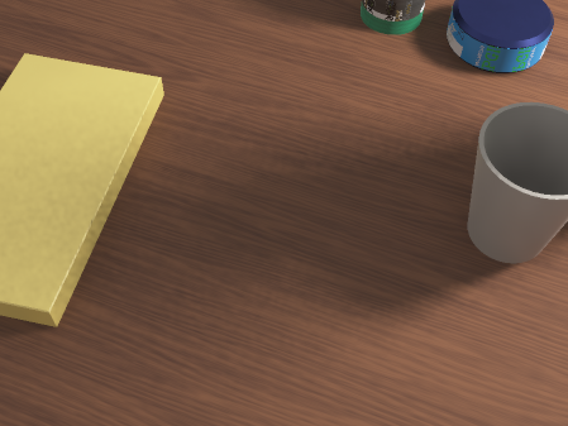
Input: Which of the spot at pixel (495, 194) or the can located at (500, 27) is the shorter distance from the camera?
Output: the spot at pixel (495, 194)
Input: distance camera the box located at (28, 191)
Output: about 20.0 in
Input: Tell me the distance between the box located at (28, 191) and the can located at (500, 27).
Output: about 15.3 in
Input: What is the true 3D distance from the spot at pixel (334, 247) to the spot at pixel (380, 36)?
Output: about 9.0 in
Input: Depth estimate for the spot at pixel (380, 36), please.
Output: about 25.2 in
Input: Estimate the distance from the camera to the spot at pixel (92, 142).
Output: about 21.1 in
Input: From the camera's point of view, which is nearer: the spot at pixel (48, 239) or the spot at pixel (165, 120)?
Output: the spot at pixel (48, 239)
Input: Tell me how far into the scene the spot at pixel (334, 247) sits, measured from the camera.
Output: about 20.0 in
